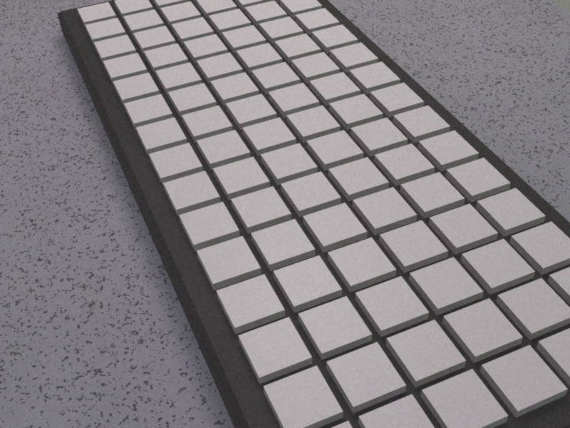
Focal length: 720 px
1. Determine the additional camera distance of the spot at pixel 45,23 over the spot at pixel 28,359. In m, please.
Just about 0.165 m.
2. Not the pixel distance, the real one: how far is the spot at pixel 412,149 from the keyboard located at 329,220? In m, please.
Around 0.050 m.
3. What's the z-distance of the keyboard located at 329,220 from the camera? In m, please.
The camera is 0.243 m from the keyboard located at 329,220.
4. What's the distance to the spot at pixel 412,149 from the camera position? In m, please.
The spot at pixel 412,149 sits about 0.270 m away.
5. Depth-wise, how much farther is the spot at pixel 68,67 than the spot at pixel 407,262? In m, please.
The gap is 0.128 m.
